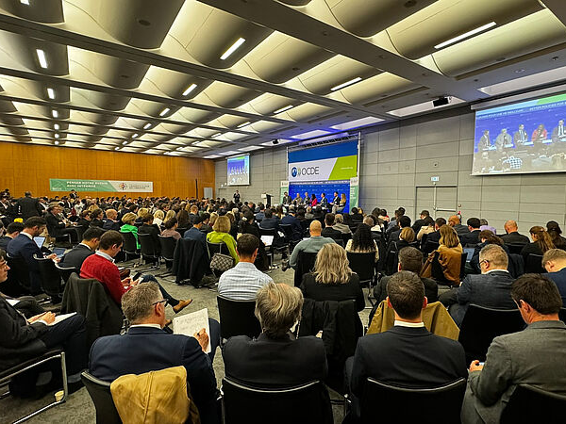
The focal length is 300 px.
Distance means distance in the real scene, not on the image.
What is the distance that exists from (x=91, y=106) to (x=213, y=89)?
4.23 meters

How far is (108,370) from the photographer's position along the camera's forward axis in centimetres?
141

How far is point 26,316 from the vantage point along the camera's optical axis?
294 centimetres

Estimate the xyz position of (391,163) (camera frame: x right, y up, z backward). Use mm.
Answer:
(4403, 1967, -12000)

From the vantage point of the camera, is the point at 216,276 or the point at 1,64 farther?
the point at 1,64

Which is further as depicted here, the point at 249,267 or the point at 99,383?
the point at 249,267

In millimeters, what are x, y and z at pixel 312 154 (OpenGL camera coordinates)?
(1617, 2998, -15821)

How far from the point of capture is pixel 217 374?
2.81 m

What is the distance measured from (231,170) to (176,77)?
49.2 ft

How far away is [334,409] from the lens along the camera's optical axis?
2402mm

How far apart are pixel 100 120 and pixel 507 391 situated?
1452cm

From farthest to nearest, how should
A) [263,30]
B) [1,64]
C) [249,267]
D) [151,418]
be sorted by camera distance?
[1,64], [263,30], [249,267], [151,418]

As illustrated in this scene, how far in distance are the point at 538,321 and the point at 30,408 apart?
3524mm

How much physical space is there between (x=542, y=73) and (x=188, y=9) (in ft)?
27.5

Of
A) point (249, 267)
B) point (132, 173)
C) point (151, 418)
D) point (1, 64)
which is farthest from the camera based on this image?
point (132, 173)

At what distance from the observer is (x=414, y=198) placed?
11.1 metres

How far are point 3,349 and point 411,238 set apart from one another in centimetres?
449

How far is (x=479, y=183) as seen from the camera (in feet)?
29.9

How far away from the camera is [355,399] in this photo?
1.74 m

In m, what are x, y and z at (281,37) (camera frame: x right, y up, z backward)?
(-0.01, 3.60, -6.24)

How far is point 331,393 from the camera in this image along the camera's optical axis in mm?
2618

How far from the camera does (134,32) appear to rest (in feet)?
17.3

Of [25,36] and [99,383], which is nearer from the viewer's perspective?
[99,383]
